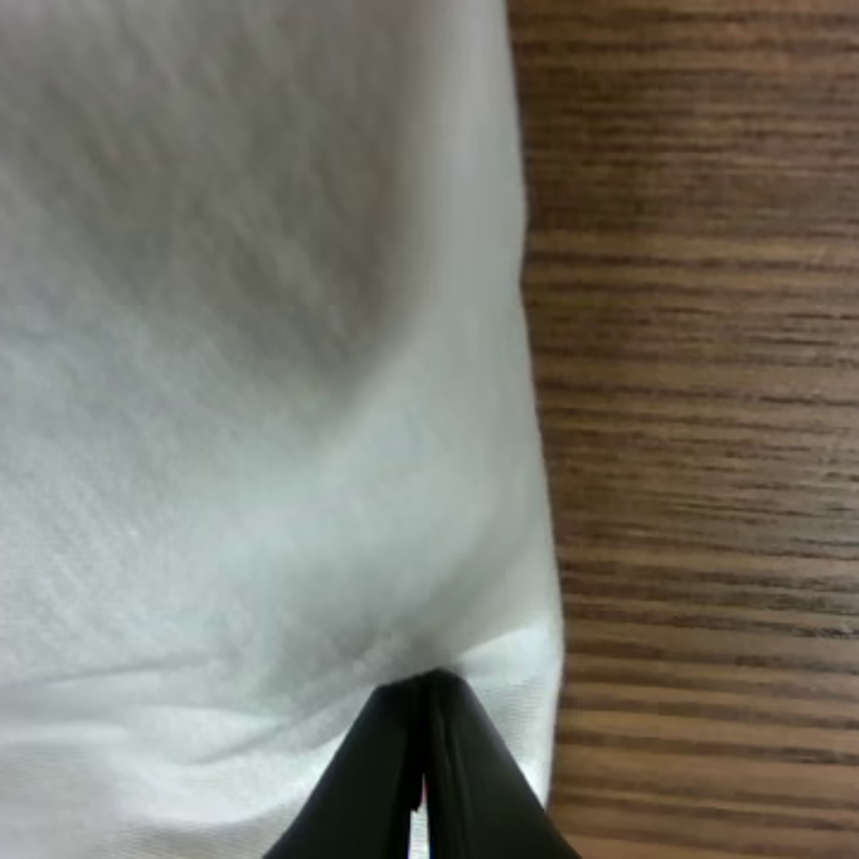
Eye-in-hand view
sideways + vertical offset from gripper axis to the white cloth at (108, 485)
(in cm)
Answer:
The gripper should go 3.7 cm left and 2.6 cm up.
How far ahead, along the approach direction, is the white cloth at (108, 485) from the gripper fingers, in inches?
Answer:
Still 0.3 in.
